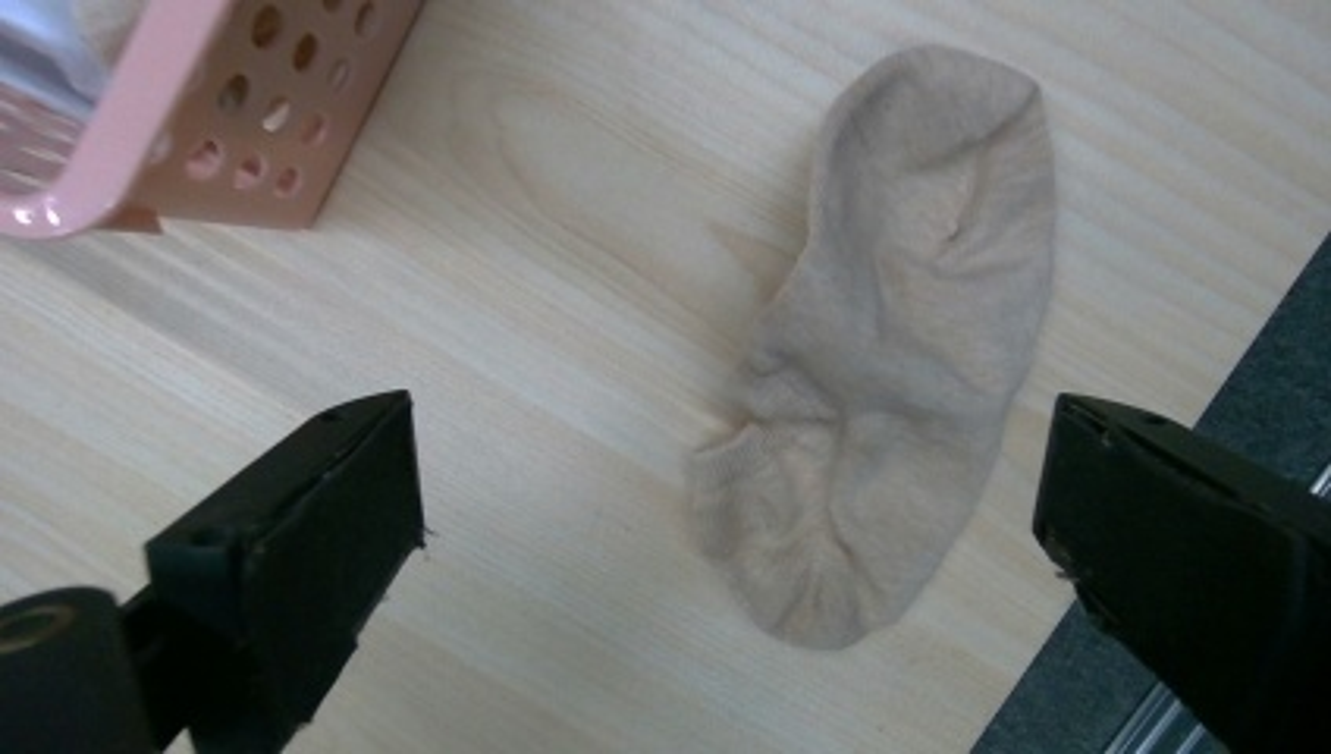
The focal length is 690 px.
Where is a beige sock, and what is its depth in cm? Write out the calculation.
Position in the image: (839, 488)
Endpoints: (777, 633), (997, 64)
Size in pixels = sqrt((997 - 777)**2 + (633 - 64)**2) = 610 px
Real size ~ 17.0 cm
Depth = focal length * real size / size in pixels = 690 * 17.0 / 610 = 19.2 cm
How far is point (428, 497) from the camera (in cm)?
20.2
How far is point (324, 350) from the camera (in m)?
0.200
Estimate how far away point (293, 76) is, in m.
0.153
